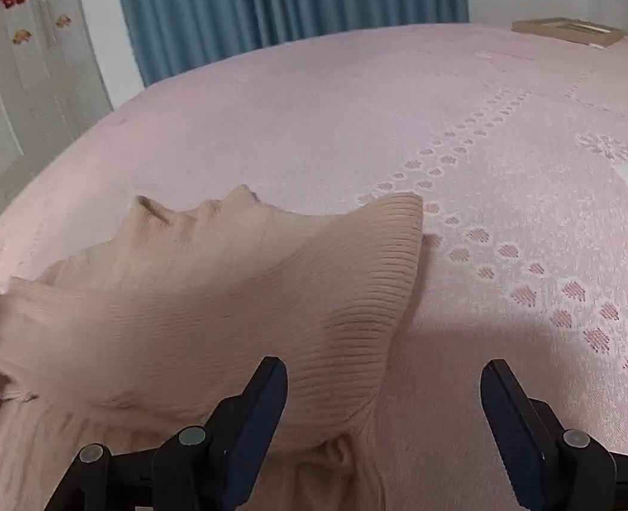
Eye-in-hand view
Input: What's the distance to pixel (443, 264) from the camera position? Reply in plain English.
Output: The depth is 23.3 cm.
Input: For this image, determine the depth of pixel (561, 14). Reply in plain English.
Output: It's about 135.3 cm away.
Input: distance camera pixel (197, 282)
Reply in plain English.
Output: The depth is 25.3 cm.
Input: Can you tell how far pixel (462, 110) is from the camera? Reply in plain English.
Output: The depth is 41.8 cm.
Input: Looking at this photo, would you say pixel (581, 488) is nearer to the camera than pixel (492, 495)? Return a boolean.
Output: True
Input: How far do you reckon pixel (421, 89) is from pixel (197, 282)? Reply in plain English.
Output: I get 43.6 cm.
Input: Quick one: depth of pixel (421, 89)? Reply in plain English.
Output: 49.8 cm, roughly.
